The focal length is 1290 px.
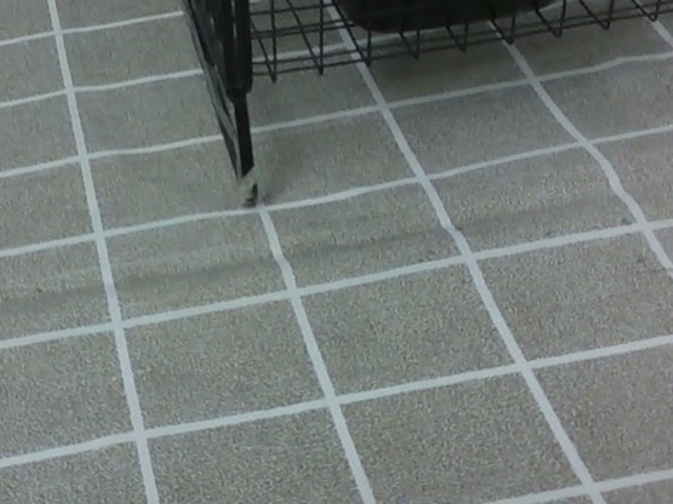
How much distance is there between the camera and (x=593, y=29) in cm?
44.7

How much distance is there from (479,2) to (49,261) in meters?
0.165

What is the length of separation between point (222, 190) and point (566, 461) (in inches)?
5.26

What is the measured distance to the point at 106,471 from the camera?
0.984 feet

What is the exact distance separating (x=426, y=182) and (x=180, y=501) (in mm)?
135

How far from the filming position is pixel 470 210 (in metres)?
0.375

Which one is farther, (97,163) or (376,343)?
(97,163)

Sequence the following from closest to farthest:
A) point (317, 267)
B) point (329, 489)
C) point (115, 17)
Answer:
point (329, 489) → point (317, 267) → point (115, 17)

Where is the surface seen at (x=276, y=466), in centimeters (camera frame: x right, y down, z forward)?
(-1.4, 5.0, 30.2)

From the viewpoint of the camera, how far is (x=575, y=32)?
0.445 meters

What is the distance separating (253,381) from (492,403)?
0.189 ft

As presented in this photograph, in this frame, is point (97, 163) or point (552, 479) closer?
point (552, 479)

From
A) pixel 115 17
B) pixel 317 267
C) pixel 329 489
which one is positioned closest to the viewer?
pixel 329 489

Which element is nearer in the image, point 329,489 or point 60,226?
point 329,489

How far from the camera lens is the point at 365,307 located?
34.4 centimetres

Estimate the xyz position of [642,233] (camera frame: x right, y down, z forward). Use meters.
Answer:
(0.081, -0.005, 0.367)

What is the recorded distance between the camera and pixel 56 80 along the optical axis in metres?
0.431

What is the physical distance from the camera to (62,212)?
1.231ft

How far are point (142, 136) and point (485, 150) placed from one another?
105 mm

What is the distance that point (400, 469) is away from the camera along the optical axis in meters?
0.302

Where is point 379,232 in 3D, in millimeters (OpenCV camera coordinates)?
(12, -6, 367)

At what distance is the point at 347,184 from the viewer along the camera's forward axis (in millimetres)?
385

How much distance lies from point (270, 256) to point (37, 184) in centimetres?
8.0
